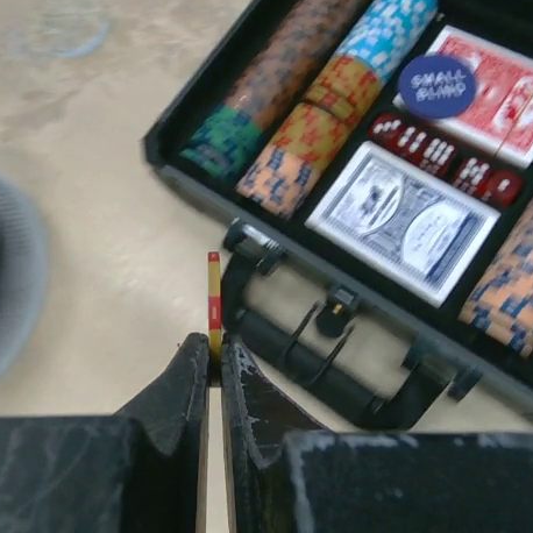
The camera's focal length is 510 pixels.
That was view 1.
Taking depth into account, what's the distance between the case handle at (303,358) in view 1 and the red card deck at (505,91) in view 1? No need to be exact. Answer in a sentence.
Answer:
The real-world distance between the case handle at (303,358) in view 1 and the red card deck at (505,91) in view 1 is approximately 8 inches.
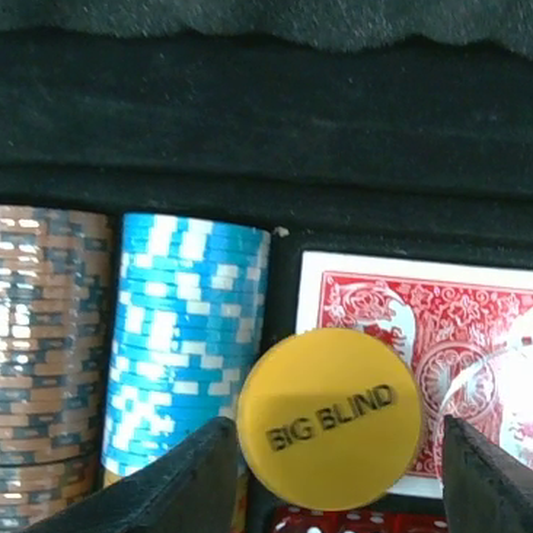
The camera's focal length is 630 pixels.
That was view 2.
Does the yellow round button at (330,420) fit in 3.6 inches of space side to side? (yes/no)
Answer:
Yes
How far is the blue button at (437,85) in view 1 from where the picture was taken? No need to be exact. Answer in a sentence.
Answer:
Relative to the camera, the blue button at (437,85) in view 1 sits at a depth of 13 inches.
